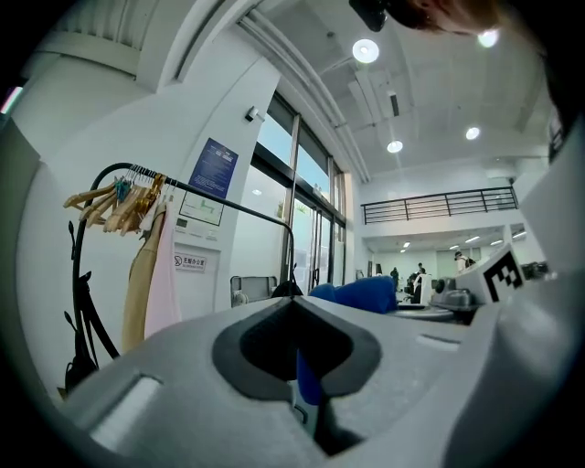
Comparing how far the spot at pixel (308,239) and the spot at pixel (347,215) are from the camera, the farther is the spot at pixel (347,215).
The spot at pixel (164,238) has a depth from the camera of 0.8 ft.
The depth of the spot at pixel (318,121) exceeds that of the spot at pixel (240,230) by 4.3 ft.
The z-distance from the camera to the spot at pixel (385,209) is 14.7 ft.
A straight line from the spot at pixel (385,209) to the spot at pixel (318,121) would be 12.3 ft long.
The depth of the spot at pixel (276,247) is 6.2 ft.
